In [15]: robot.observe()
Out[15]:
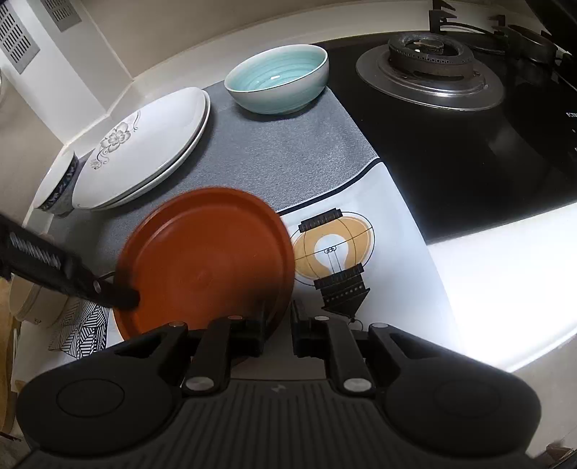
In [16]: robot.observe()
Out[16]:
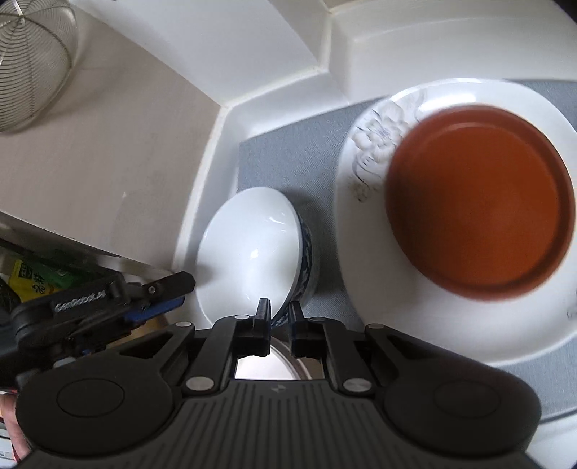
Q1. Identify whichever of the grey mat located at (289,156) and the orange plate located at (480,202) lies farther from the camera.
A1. grey mat

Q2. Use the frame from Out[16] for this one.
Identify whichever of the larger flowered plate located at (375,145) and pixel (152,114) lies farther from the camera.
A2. pixel (152,114)

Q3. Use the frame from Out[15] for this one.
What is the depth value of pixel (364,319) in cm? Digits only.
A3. 15.6

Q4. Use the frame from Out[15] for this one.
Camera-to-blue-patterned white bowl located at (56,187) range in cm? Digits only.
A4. 29.6

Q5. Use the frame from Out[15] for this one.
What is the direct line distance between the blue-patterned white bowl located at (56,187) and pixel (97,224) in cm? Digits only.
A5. 11.4

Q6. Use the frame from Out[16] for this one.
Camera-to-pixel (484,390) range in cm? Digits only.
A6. 4.2

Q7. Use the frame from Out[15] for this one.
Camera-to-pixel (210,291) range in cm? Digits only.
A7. 17.7

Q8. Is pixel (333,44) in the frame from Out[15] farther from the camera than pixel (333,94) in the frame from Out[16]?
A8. Yes.

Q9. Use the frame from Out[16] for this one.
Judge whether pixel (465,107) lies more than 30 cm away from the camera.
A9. No.

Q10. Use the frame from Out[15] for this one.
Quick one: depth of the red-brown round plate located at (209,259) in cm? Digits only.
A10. 18.6

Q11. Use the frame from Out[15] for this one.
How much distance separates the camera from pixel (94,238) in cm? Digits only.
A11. 28.4

